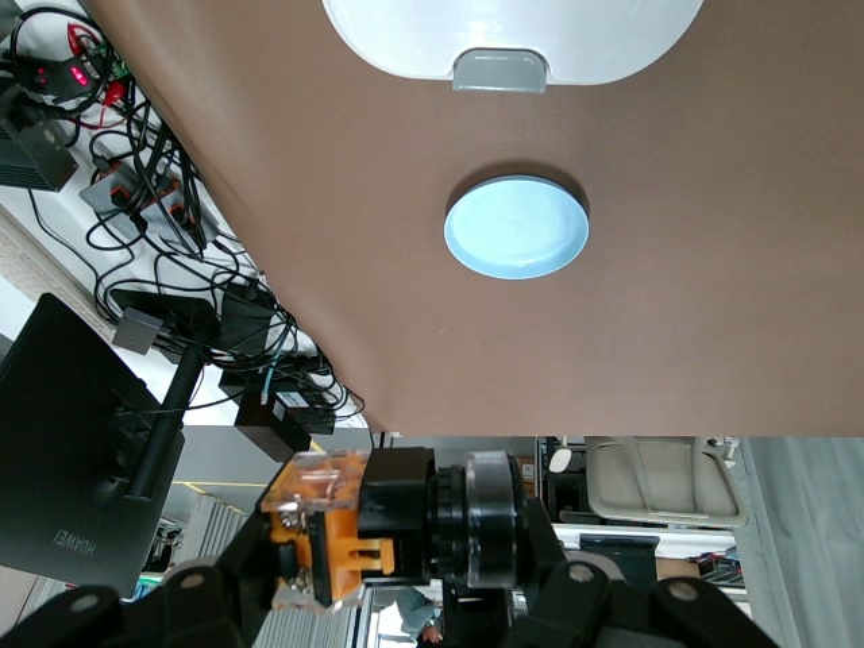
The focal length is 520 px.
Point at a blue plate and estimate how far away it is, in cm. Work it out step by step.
Location: (517, 228)
Edges: (444, 227), (587, 227)
Apparent size = 587 - 444 = 143 px
Actual size ~ 18.6 cm
Depth = focal length * actual size / apparent size = 520 * 18.6 / 143 = 67.6 cm
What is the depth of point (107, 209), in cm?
70.4
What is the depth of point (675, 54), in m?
0.493
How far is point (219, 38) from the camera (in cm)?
51.7
